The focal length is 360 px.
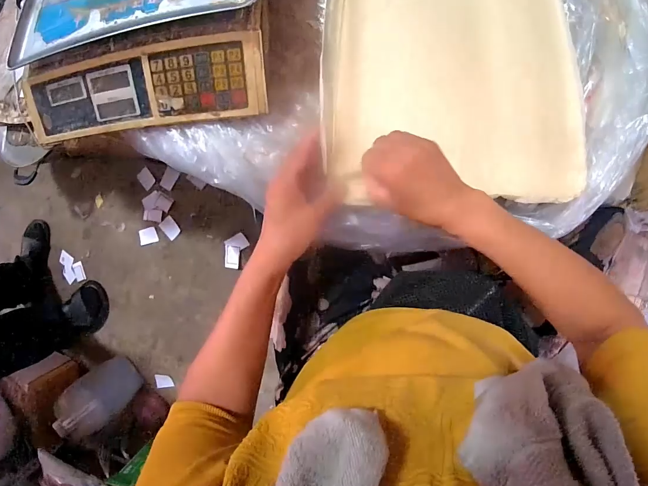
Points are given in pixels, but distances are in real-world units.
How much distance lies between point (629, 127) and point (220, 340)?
0.583 meters

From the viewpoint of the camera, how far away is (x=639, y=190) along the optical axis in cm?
38.9

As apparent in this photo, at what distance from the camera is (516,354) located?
327mm

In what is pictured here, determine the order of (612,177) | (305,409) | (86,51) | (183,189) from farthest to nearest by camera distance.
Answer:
(183,189) > (612,177) > (86,51) > (305,409)

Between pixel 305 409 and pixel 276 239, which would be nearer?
pixel 305 409

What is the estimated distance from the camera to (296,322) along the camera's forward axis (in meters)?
0.464

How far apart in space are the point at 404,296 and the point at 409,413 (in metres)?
0.212

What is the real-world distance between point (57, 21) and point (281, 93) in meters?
0.304

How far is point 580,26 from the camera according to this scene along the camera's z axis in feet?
1.179

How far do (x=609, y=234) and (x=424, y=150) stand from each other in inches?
14.32

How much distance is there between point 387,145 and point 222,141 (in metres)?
0.185

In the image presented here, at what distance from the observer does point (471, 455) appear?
0.633 feet

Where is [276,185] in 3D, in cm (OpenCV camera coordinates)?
(-4.8, -5.7, 35.7)

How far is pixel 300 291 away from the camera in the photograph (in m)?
0.465

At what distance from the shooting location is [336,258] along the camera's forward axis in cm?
47.1

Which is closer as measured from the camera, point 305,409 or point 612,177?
point 305,409

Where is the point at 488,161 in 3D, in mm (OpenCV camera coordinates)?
(196, -96, 392)

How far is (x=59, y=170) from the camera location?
0.817 meters

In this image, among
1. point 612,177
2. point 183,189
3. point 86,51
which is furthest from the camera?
point 183,189

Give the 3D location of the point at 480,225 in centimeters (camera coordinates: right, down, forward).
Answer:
(14.2, -1.4, 30.8)

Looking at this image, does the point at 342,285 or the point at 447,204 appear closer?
the point at 447,204

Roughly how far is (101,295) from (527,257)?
1018mm

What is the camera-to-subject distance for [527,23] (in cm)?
36.8
